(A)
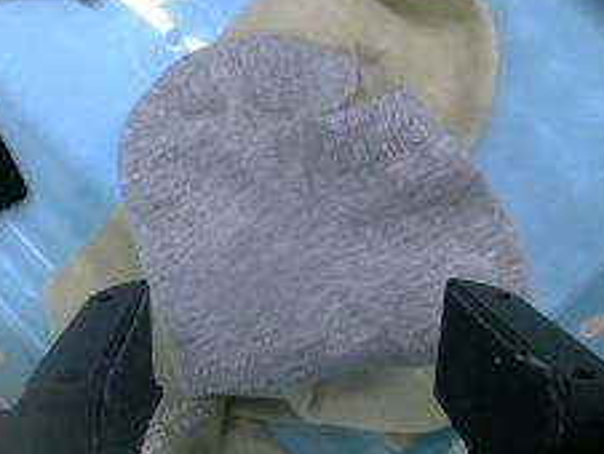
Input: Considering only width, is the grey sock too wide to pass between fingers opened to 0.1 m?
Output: No
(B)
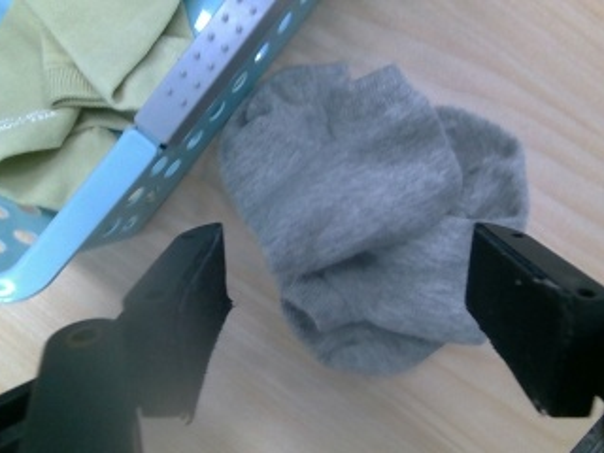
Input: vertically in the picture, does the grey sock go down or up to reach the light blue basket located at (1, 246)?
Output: Down
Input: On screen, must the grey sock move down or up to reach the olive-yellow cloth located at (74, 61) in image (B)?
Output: Up
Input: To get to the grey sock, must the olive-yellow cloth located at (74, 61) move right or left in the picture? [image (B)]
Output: Right
